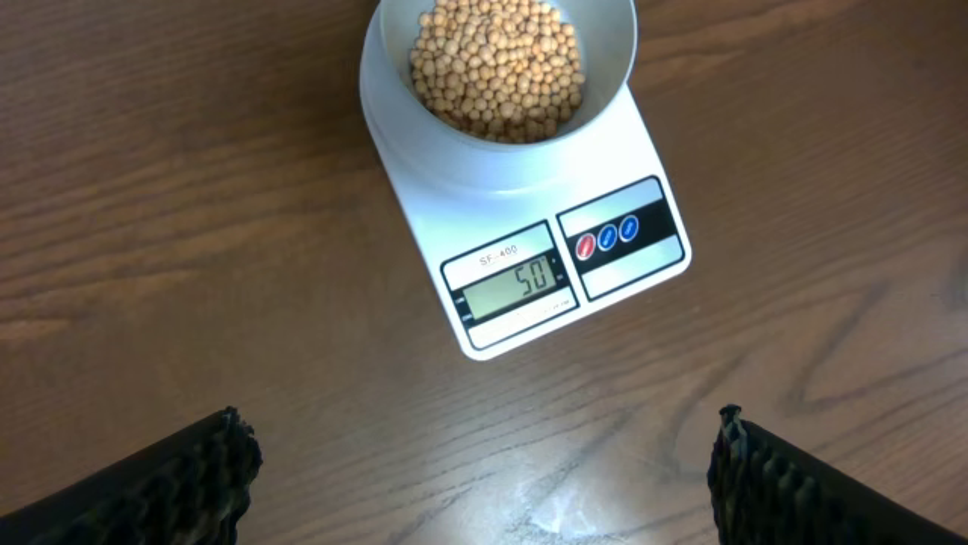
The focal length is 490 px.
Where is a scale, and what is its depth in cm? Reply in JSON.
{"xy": [546, 221], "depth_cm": 28.5}
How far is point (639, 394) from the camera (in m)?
0.306
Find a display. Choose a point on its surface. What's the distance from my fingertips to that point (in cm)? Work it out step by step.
Where the fingertips would meet: pixel (483, 447), depth: about 9.5 cm
Display: pixel (525, 279), depth: about 28.6 cm
Ahead = object depth - fingertip depth = 28.6 - 9.5 = 19.1 cm
Right of the fingertips: about 2.3 cm
Down from the fingertips: about -3.0 cm
Straight-line distance = sqrt(ahead^2 + right^2 + down^2) = sqrt(19.1^2 + 2.3^2 + (-3.0)^2) = 19.5 cm
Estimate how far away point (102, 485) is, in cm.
6.5
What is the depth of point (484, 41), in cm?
25.4
